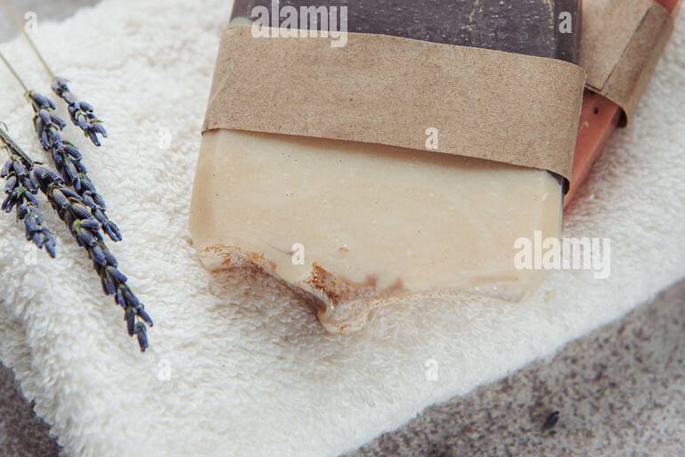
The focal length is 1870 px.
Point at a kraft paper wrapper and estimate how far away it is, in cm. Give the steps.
Pixel: (400, 96)
Opposite edges: (215, 77), (579, 115)
Apparent span = √((579 − 215)² + (115 − 77)²) = 366 px
Actual span ≈ 6.3 cm
Depth = focal length × actual span / apparent span = 1870 × 6.3 / 366 = 32.2 cm
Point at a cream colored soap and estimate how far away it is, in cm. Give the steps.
Pixel: (366, 219)
Opposite edges: (191, 208), (558, 233)
Apparent span = √((558 − 191)² + (233 − 208)²) = 368 px
Actual span ≈ 6.2 cm
Depth = focal length × actual span / apparent span = 1870 × 6.2 / 368 = 31.5 cm
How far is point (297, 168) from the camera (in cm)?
31.8
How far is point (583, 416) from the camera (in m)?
0.36
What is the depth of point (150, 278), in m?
0.33
